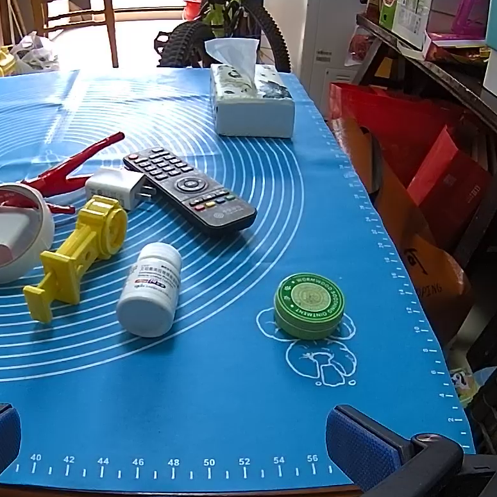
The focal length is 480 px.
Prompt: Seen from the reverse side of a transparent slide of this photo, which side of the yellow clamp located at (81, 252) is the black remote located at (190, 192) on: left or right?
Response: left

Prompt: To push the white pill bottle located at (151, 289) out of the shot without it ever being centred, should the camera turn left or right?
Response: right

